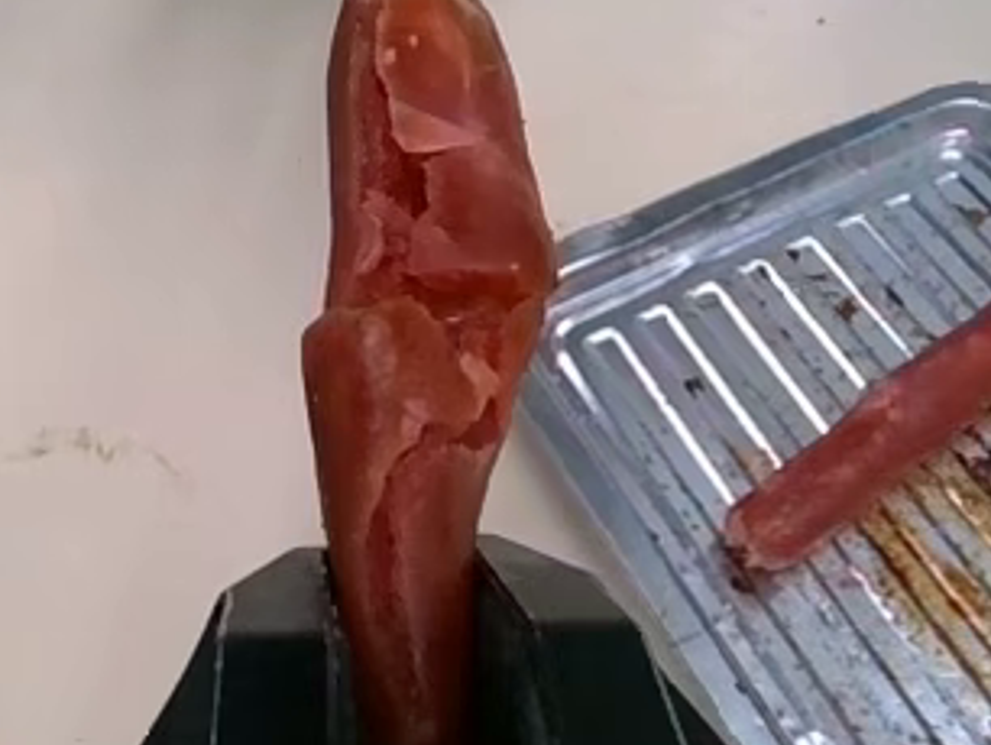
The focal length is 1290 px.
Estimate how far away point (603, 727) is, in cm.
6.8
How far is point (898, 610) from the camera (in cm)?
23.5
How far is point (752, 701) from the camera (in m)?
0.229
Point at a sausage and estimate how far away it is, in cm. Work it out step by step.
Pixel: (908, 412)
Edges: (881, 381), (937, 448)
Size in pixels = √((937 - 881)² + (448 - 381)²) = 87 px
True size ≈ 1.7 cm
Distance from the camera = focal length × true size / size in pixels = 1290 × 1.7 / 87 = 25.2 cm
